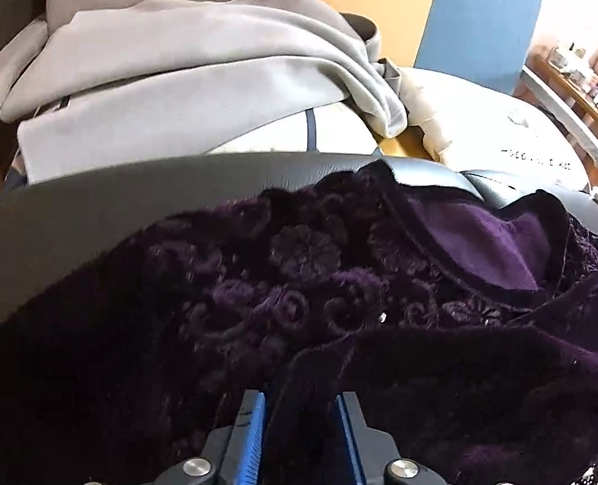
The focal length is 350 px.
What is the distance between the camera and the spot at pixel column 204, row 87 (m)? A rough figure will do.
=> approx. 0.39 m
At what distance from the camera does the spot at pixel column 139, row 113 appear (m)? A rough figure will do.
=> approx. 0.36 m
Is the spot at pixel column 423, row 308 further away from the camera than the spot at pixel column 361, row 20? Write 1 for yes and 0 for no.
=> 0
What's the 3D distance the spot at pixel column 139, row 113 to the spot at pixel column 494, row 128 (m)? A rough figure will do.
=> approx. 0.61 m
which is deeper the spot at pixel column 494, row 128 or the spot at pixel column 71, row 345
=> the spot at pixel column 494, row 128
How far off is the spot at pixel column 296, row 425 from whoever took this picture (m)? A rough figure will do.
=> approx. 0.11 m
Quick check: how far is the spot at pixel column 204, row 87 from the spot at pixel column 423, row 308 (m)? A rough figure will do.
=> approx. 0.36 m
how far is the spot at pixel column 296, row 425 from the spot at pixel column 361, row 20 in real life
I need it in m. A rough figure will do.
=> approx. 0.70 m
